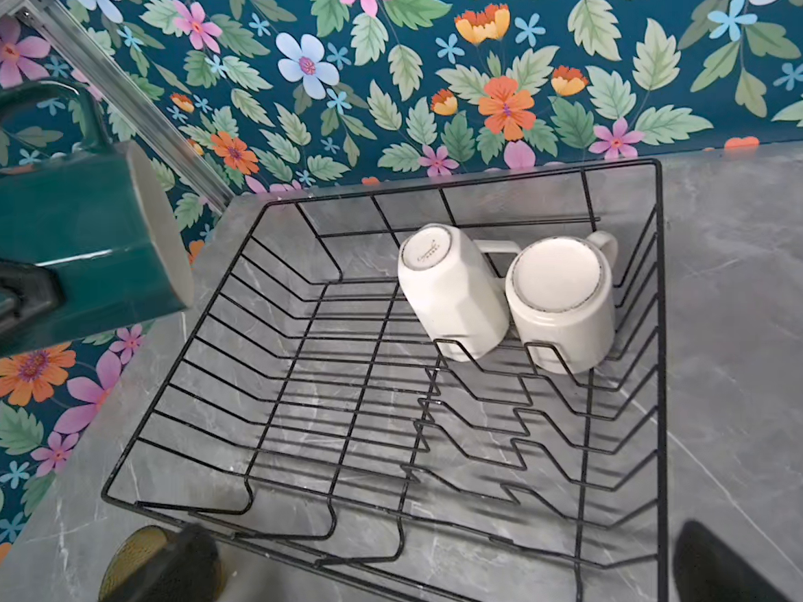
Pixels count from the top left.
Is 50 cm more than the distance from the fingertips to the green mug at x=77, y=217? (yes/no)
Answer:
Yes
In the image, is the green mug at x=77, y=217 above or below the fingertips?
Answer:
Above
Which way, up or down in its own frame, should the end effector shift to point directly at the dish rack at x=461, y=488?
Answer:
Down
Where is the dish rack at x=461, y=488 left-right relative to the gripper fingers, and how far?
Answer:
Right 2.5 cm
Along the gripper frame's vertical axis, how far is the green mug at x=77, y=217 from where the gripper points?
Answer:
Up 2.7 cm
